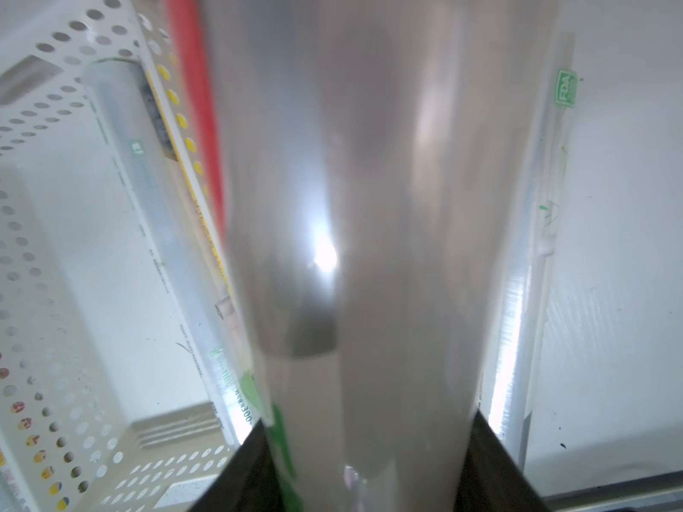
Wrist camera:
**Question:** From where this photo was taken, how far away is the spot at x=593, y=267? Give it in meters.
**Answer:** 0.206 meters.

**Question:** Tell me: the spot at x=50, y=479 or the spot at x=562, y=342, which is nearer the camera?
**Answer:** The spot at x=562, y=342.

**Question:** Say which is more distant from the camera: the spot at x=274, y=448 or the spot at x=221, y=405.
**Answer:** The spot at x=221, y=405.

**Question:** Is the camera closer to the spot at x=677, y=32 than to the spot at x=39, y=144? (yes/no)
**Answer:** Yes.

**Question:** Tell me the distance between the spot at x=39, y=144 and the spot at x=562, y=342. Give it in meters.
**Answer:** 0.476 meters.

